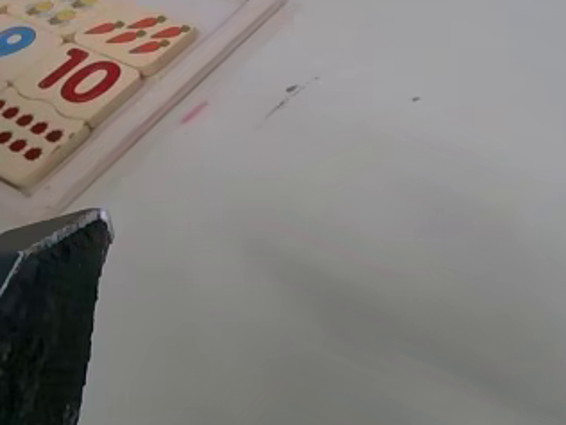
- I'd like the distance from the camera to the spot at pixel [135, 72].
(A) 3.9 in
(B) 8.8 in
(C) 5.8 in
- (B)
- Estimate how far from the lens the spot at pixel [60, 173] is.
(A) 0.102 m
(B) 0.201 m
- (B)
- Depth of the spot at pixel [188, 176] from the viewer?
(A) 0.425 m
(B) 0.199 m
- (B)
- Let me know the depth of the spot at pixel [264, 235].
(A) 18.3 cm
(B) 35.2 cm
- (A)
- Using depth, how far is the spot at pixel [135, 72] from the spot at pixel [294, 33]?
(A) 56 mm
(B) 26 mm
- (A)
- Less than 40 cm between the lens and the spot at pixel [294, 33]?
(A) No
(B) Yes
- (B)
